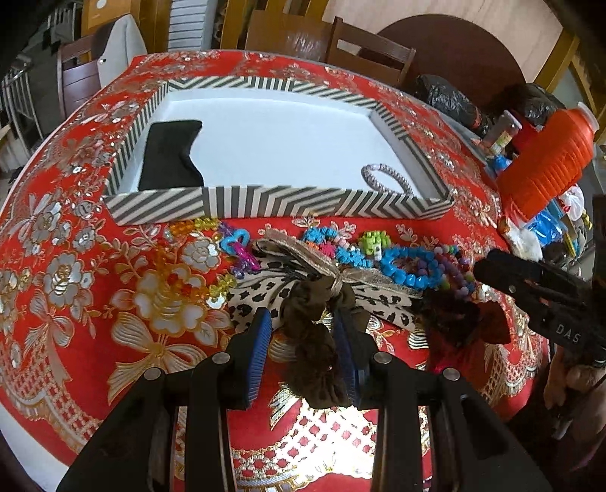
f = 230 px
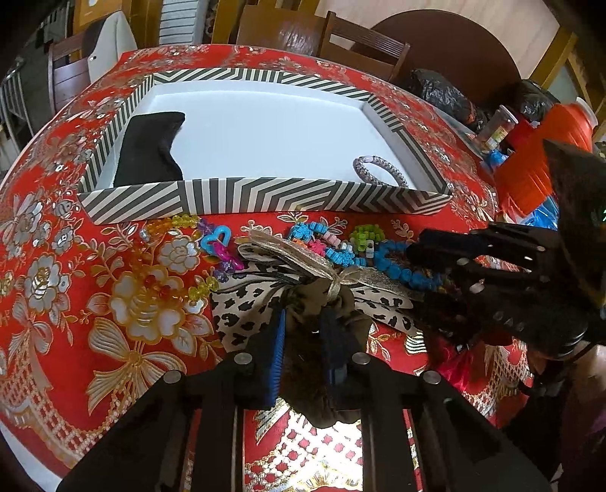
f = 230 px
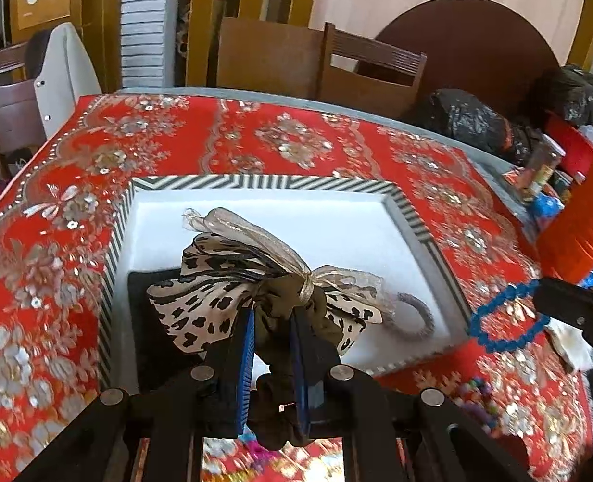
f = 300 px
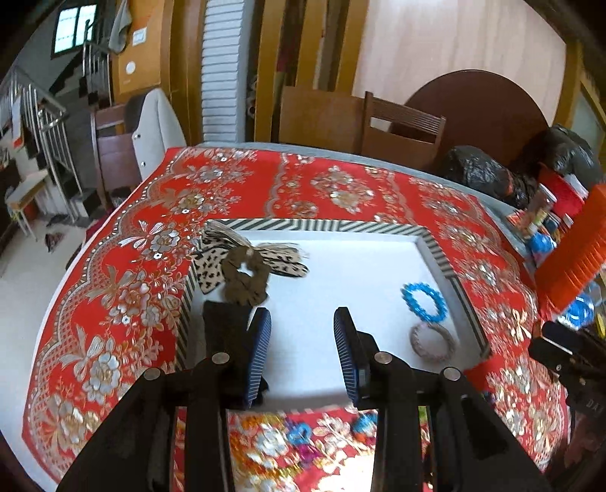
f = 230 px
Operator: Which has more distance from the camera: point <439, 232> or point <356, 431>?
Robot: point <439, 232>
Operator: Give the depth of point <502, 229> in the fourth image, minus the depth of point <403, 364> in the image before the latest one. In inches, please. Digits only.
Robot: 9.6
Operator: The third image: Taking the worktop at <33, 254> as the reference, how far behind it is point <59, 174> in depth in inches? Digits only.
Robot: 3.3
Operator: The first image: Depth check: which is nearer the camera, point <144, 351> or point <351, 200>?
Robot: point <144, 351>
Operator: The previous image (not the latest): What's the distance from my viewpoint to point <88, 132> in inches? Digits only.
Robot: 15.2
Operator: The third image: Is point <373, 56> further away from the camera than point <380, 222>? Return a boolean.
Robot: true
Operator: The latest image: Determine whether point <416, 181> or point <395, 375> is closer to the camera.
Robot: point <395, 375>
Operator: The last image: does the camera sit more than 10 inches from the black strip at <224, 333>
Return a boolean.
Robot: false
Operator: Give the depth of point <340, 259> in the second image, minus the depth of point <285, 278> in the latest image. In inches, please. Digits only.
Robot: -4.9
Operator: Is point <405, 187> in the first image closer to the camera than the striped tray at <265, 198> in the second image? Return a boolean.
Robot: false
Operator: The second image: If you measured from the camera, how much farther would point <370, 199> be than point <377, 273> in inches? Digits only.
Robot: 1.1
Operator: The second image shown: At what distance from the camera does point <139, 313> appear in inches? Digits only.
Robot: 4.4
